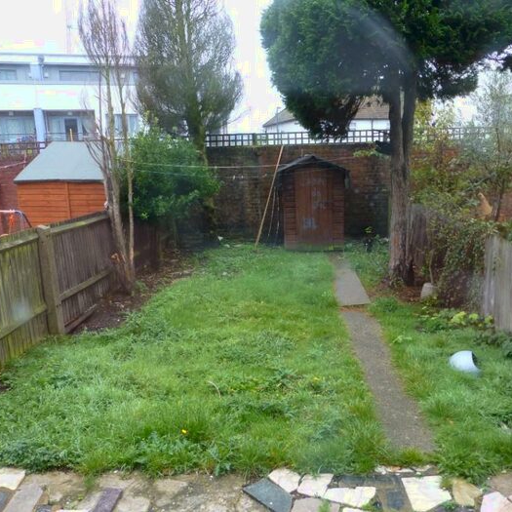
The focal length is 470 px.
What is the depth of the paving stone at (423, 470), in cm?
283.5
